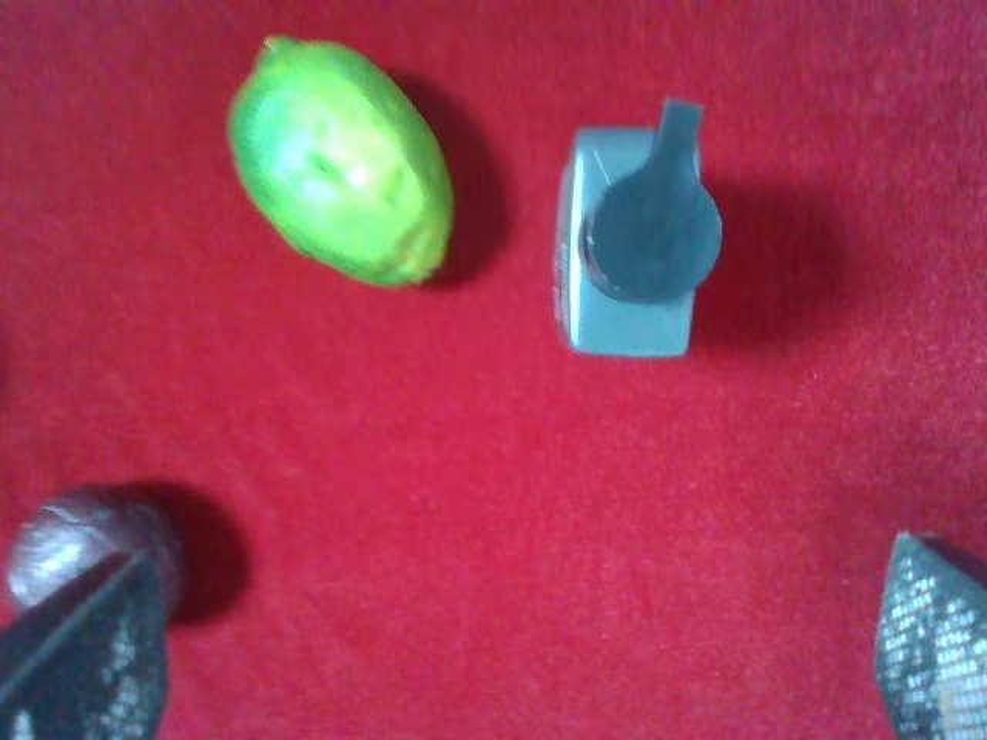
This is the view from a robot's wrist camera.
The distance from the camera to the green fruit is 11.7 inches.
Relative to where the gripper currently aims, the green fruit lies 1.9 inches left and 0.8 inches up.
